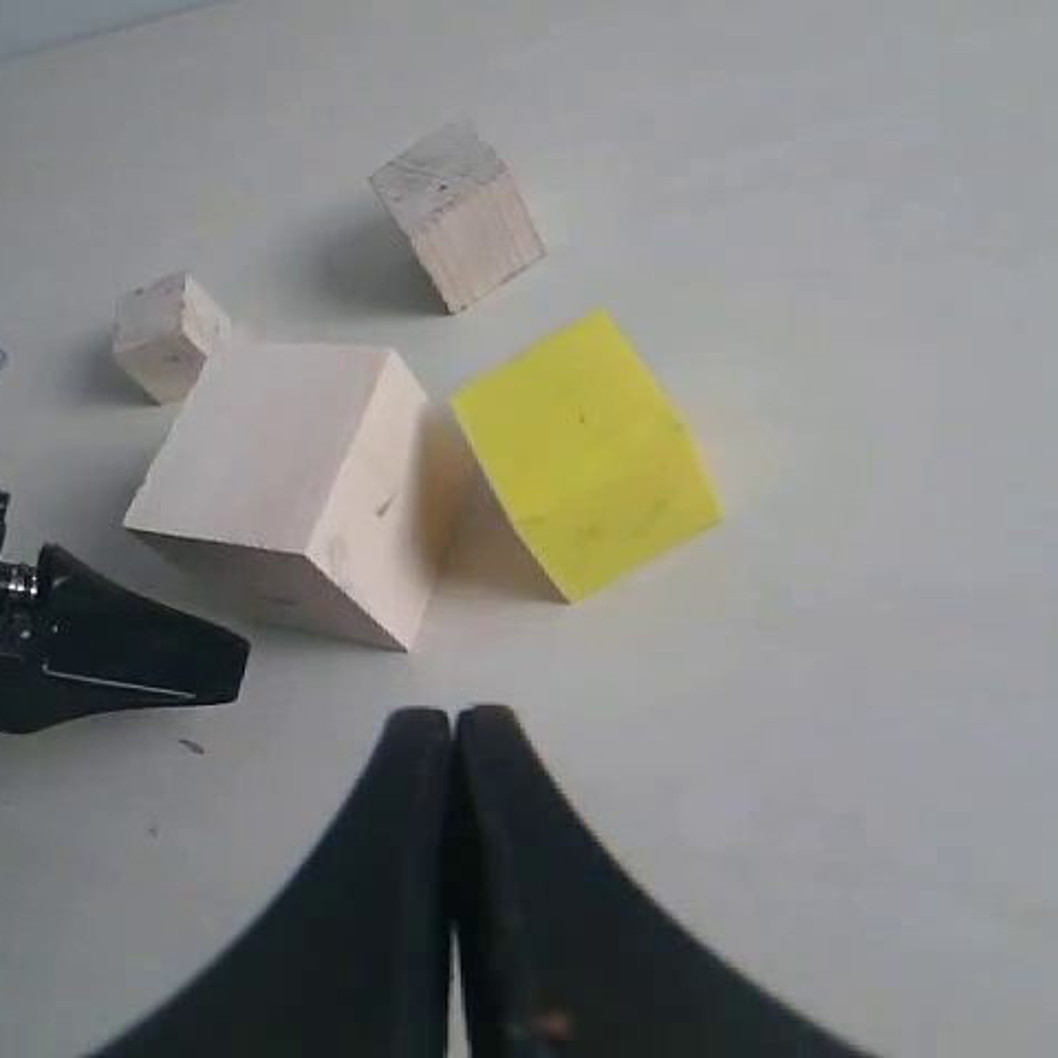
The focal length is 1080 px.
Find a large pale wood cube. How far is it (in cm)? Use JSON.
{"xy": [307, 474], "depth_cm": 35.2}
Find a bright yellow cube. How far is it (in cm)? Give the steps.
Location: (583, 446)
Endpoints: (528, 351), (646, 560)
Size in the image = sqrt((646 - 528)**2 + (560 - 351)**2) = 240 px
Actual size ~ 8.2 cm
Distance = focal length * actual size / size in the image = 1080 * 8.2 / 240 = 36.9 cm
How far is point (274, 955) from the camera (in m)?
0.072
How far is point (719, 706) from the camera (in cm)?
34.2
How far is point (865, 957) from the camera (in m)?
0.291
